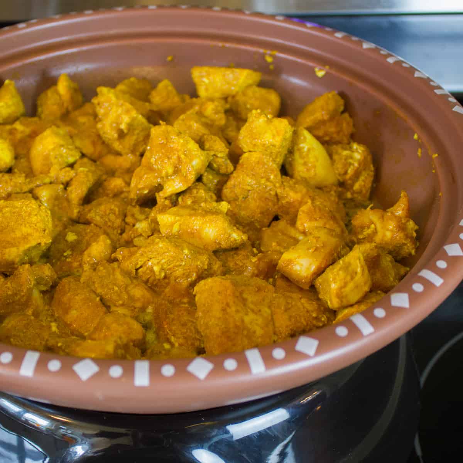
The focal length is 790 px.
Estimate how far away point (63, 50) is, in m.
0.466
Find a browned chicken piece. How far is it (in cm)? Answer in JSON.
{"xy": [168, 262], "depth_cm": 35.9}
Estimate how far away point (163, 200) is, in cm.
39.3
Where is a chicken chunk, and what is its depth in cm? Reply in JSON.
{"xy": [201, 226], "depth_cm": 37.1}
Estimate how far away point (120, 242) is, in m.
0.389
